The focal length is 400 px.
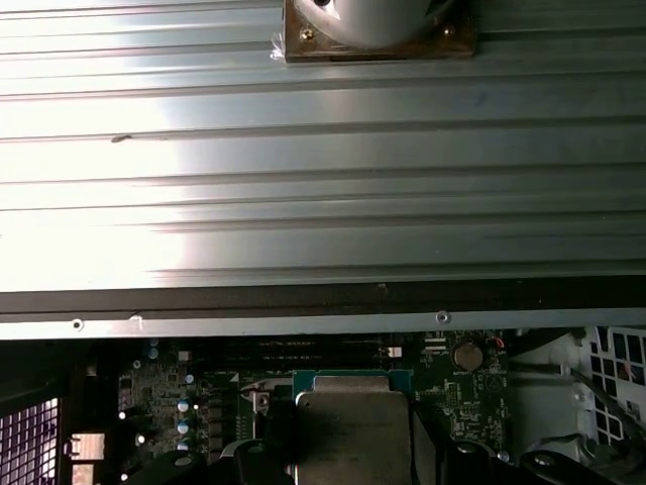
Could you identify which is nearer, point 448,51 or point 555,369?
point 555,369

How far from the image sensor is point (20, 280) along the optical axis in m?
0.339

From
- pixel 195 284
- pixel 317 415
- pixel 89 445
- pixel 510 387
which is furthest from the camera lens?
pixel 195 284

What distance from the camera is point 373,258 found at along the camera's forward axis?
13.02 inches

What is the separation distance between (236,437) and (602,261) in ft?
1.050

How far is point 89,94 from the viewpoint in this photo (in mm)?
350

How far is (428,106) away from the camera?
338 millimetres

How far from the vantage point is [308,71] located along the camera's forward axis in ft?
1.128

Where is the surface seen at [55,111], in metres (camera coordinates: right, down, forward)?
(-0.237, -0.121, 0.349)

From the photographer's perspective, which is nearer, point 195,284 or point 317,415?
point 317,415

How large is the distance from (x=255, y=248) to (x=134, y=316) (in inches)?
7.32

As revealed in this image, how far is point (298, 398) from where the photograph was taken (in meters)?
0.145

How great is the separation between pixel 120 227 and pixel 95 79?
5.38 inches

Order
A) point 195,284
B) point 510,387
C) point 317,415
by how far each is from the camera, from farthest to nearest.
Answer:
point 195,284, point 510,387, point 317,415

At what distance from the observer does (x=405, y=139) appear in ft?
1.102

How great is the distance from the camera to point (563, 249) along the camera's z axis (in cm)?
32.6

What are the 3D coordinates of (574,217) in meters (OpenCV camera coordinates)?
(0.209, -0.025, 0.328)

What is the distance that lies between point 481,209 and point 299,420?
0.252 metres

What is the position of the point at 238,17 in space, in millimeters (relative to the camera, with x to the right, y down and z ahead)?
(-75, -205, 352)

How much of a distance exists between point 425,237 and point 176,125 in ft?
0.765

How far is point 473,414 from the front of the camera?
0.283 metres

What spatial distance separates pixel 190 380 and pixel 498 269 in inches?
10.02

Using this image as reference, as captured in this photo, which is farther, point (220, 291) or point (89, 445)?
point (89, 445)
